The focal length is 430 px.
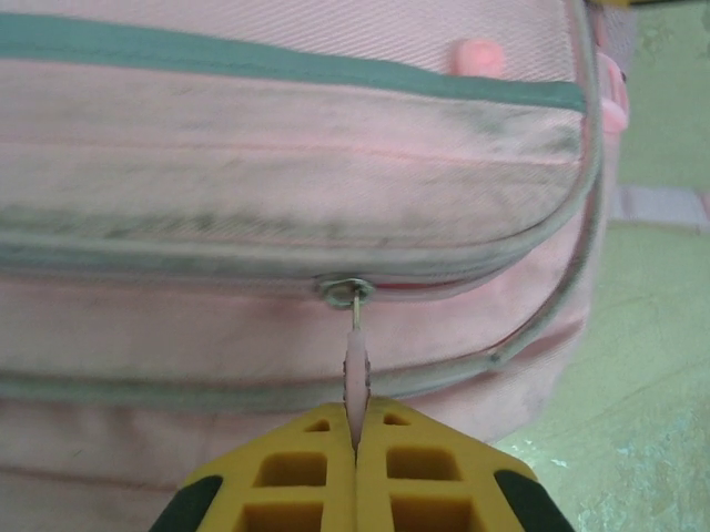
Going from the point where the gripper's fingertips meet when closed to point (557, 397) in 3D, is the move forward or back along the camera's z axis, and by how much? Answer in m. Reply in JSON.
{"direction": "forward", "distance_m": 0.134}

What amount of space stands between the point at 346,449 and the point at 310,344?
0.217ft

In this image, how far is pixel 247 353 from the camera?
13.5cm

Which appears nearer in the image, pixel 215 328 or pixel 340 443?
pixel 340 443

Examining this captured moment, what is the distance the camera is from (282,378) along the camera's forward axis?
0.137 meters

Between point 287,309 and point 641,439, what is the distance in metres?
0.220

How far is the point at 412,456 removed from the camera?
7.2cm

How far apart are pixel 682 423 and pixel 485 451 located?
0.247 metres

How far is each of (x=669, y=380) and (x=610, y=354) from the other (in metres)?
0.041

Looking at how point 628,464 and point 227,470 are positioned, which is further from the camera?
point 628,464

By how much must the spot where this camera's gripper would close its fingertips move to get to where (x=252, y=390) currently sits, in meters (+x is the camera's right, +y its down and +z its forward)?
(-0.032, 0.006, 0.043)

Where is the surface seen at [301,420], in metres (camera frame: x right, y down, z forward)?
(-0.009, 0.030, 0.082)

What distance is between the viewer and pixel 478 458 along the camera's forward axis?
0.067 metres

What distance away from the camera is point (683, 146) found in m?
0.290

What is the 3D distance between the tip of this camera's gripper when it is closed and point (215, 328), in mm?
59

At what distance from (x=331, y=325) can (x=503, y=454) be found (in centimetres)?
7.4

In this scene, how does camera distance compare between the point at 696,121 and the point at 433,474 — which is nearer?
the point at 433,474

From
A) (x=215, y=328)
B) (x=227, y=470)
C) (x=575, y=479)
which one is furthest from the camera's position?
(x=575, y=479)

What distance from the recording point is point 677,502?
0.230 meters

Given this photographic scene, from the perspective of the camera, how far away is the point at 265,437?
0.076 metres

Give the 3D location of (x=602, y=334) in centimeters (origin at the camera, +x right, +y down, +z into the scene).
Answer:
(14.3, 4.0, 24.2)

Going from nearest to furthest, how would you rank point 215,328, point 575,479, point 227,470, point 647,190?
point 227,470 < point 215,328 < point 575,479 < point 647,190

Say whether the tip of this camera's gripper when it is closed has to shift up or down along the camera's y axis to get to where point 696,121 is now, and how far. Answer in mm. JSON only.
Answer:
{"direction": "up", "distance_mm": 133}

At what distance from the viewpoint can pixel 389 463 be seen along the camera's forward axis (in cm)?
7.1

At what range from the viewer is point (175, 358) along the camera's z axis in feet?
0.438

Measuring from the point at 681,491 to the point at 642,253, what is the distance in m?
0.133

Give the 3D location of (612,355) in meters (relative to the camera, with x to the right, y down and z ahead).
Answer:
(0.148, 0.052, 0.241)
